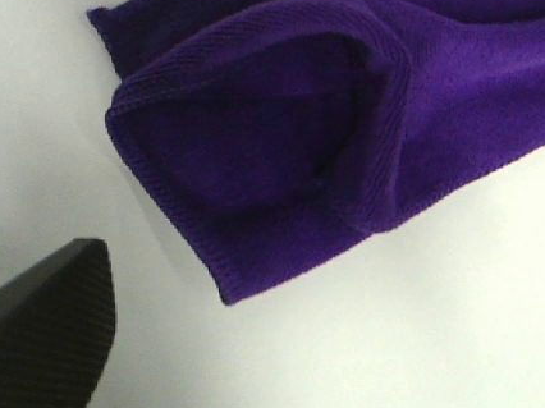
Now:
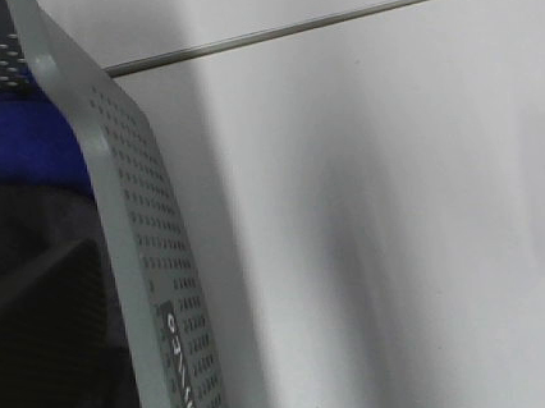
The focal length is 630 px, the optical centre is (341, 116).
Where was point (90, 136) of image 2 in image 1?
out of view
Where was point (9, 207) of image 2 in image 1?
out of view
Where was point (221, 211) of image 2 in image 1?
out of view
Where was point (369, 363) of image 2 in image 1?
out of view
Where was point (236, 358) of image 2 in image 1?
out of view
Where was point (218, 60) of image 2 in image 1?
out of view
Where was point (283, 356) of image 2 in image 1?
out of view
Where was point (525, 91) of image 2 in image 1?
out of view
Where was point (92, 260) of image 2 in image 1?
on the gripper
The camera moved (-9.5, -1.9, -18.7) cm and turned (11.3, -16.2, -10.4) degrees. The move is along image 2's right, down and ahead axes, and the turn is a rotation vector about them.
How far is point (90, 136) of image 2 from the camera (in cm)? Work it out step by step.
Same point in image 1: out of view, so can't triangulate
Depth ≈ 19.3 cm
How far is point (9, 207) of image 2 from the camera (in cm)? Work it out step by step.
Same point in image 1: out of view, so can't triangulate
Depth ≈ 31.6 cm
